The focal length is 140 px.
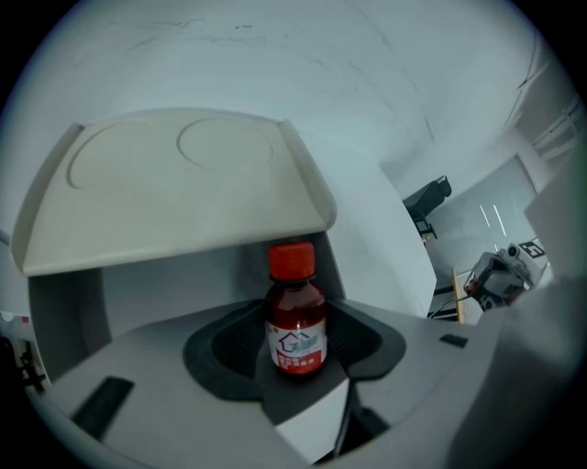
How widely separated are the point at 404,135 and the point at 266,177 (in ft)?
2.167

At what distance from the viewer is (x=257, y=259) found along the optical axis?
0.432 feet

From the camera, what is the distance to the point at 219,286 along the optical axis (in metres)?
0.108

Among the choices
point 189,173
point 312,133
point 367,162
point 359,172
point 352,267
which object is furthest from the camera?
point 367,162

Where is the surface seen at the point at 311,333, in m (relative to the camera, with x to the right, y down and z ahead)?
(0.011, 0.070, 0.083)

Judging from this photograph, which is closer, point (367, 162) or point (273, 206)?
point (273, 206)

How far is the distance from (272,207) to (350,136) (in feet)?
1.463

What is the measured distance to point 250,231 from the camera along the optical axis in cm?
7.8

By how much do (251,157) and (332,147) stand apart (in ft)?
1.115

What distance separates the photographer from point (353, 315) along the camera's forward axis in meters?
0.066

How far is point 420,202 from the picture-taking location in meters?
1.350

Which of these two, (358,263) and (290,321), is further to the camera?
(358,263)

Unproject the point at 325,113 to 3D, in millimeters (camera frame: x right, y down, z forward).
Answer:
(73, -296, 271)

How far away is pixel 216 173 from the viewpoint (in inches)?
3.19

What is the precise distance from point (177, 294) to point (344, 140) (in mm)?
522

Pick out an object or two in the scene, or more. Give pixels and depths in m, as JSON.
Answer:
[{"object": "white box", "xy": [175, 197], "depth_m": 0.063}, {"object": "small bottle", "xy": [295, 316], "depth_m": 0.082}]

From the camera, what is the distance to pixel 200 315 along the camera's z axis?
0.297 ft

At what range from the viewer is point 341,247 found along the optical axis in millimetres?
204
